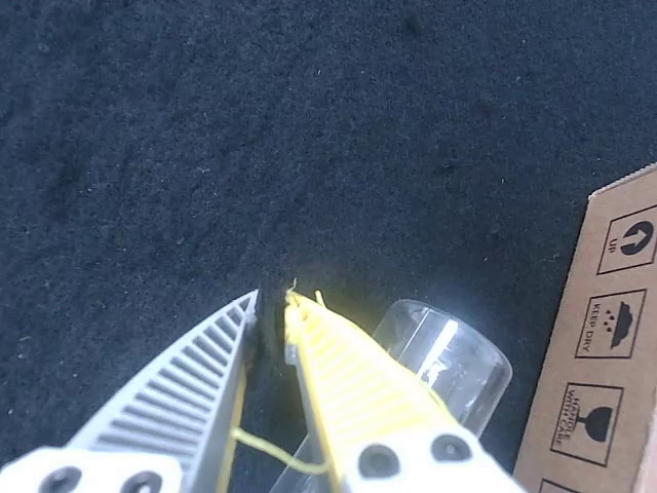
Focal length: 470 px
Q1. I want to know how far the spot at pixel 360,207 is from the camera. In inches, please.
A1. 7.0

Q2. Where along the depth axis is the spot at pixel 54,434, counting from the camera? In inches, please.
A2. 5.6

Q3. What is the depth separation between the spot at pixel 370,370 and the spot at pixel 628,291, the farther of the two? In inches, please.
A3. 1.6

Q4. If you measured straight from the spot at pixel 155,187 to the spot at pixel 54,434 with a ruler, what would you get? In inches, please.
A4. 3.3

